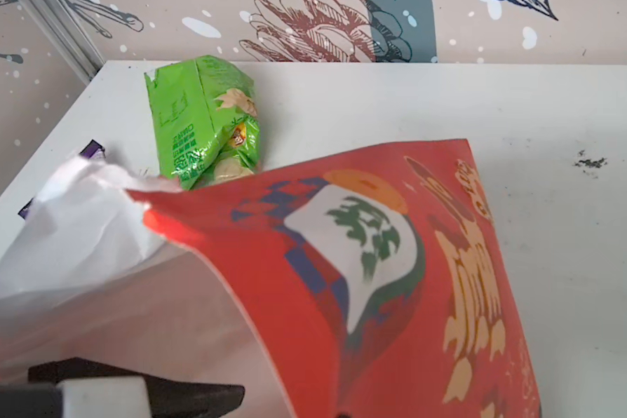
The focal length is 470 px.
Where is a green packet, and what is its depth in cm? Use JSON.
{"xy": [204, 115], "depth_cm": 55.7}
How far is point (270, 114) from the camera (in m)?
0.650
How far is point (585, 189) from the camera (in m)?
0.462
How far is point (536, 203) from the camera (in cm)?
46.6
